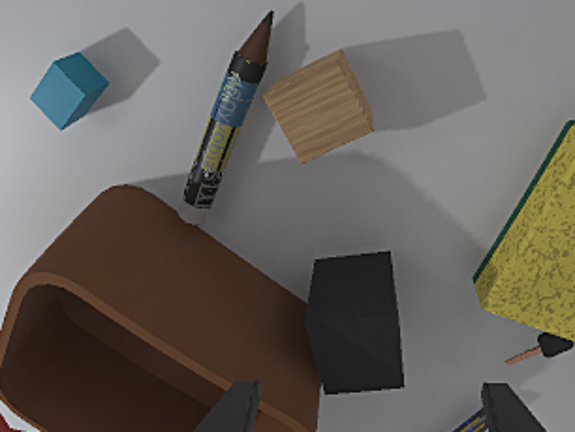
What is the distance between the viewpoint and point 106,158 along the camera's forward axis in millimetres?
268

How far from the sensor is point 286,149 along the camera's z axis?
25.1 cm

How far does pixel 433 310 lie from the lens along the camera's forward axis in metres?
0.284

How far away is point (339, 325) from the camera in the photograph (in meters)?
0.226

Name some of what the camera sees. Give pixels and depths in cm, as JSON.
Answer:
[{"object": "marker", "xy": [226, 124], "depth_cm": 23.2}, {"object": "sponge", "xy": [574, 235], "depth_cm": 21.5}, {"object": "cube", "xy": [68, 91], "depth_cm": 22.4}, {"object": "bin", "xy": [173, 310], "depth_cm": 22.1}, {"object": "block", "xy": [320, 106], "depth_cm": 20.2}, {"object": "key", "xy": [545, 348], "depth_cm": 28.3}]

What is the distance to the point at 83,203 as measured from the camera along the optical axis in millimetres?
284

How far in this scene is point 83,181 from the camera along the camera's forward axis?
0.276 meters

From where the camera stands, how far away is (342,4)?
21.3 centimetres

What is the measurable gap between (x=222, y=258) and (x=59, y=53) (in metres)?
0.149

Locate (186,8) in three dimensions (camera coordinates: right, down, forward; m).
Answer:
(-0.052, -0.102, 0.224)

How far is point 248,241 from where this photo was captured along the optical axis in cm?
28.0

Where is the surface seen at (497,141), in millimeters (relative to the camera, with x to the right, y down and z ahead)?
(105, -40, 231)
